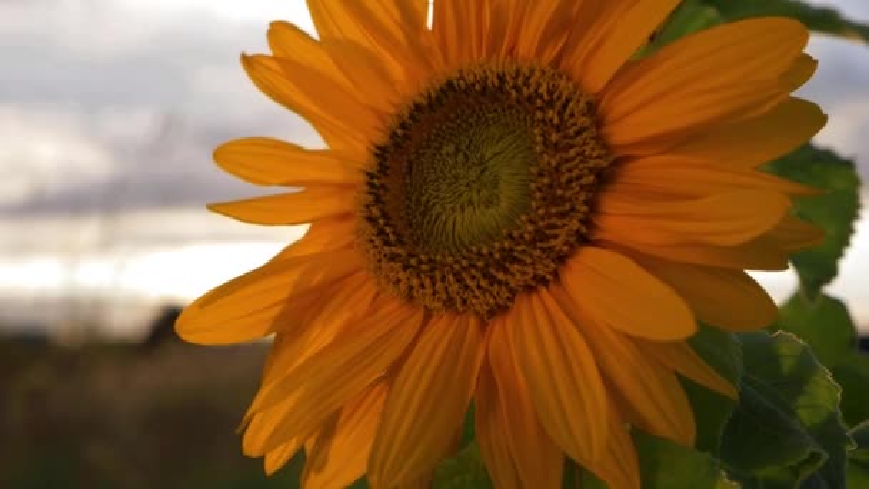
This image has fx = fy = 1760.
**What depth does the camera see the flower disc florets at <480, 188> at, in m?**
0.536 m

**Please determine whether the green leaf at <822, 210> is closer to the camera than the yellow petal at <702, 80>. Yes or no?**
no

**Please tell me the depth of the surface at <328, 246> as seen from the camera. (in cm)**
56.3 cm

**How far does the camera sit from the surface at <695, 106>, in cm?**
47.9 cm

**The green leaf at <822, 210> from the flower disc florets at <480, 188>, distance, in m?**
0.166 m

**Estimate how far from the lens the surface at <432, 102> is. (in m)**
0.547 m

